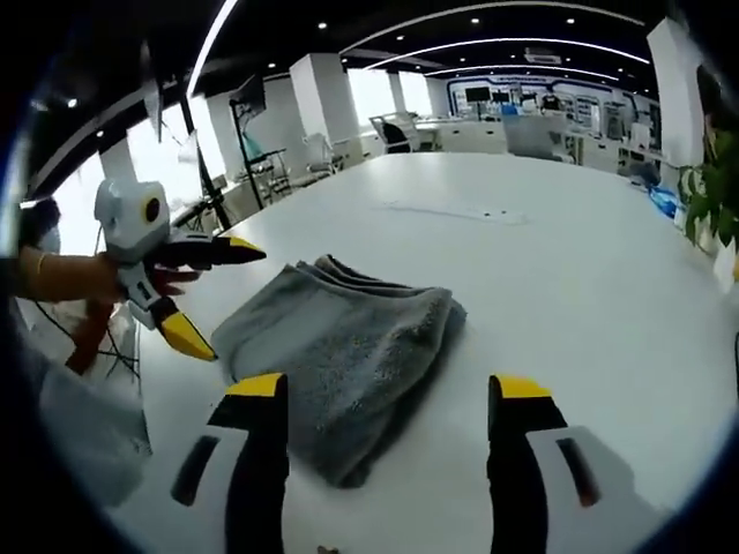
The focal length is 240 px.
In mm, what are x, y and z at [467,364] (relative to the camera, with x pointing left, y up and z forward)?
(-69, -76, 179)

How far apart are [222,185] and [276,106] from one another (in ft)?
8.579

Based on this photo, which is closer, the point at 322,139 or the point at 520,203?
the point at 520,203

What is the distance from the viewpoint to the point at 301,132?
4.329m

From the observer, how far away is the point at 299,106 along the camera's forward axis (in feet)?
12.290

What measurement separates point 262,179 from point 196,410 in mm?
2374

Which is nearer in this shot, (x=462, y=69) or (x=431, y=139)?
(x=431, y=139)

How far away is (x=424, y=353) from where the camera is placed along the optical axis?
151 millimetres

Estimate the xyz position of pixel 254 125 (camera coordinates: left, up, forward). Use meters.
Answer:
(2.427, 2.780, 3.620)

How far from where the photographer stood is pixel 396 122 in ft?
7.846

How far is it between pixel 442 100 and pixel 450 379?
7.867 metres

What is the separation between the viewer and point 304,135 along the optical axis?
434.9cm

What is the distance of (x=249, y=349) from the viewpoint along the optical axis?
7.19 inches

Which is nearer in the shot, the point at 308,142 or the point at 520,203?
the point at 520,203

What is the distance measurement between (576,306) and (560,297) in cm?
2.2

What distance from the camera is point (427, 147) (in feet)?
8.998

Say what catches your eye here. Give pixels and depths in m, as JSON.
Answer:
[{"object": "towel", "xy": [341, 352], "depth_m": 0.162}]

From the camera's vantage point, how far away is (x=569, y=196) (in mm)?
398
